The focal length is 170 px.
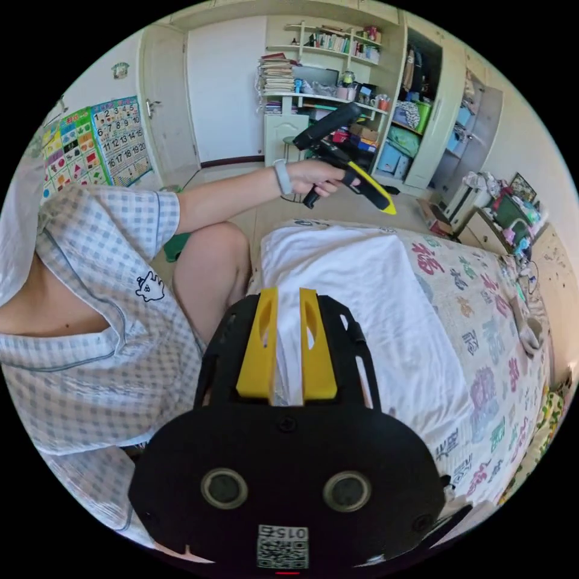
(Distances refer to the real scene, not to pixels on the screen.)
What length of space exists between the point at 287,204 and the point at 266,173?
3.747 feet

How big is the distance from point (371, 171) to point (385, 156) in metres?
0.31

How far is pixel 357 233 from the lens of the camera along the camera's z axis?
381 mm

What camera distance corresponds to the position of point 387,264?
13.70 inches

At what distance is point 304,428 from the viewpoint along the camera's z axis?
0.04m

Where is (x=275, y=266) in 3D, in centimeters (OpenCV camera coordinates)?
(-2.8, -5.2, 33.1)

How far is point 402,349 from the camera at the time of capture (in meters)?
0.25

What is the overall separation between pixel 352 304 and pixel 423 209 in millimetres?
1809

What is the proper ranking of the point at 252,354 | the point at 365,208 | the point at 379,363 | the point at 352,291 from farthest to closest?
1. the point at 365,208
2. the point at 352,291
3. the point at 379,363
4. the point at 252,354

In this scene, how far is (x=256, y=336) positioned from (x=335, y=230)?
0.35 m

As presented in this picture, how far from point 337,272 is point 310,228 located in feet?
0.44

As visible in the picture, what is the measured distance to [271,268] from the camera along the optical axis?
1.087 feet

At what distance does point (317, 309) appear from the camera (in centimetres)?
9.6

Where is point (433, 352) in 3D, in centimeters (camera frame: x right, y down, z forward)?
(29.1, 12.1, 25.3)

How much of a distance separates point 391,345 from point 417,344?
6.9cm

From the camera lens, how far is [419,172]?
134.8 centimetres

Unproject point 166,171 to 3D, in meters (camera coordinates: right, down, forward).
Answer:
(-1.151, -1.127, 1.084)

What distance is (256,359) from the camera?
6.9cm

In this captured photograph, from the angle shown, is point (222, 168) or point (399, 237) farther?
point (222, 168)

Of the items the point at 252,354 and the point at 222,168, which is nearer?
the point at 252,354

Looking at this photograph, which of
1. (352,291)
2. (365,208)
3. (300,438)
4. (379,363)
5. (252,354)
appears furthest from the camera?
(365,208)

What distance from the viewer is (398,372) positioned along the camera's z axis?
232 millimetres

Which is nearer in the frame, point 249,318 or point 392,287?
point 249,318
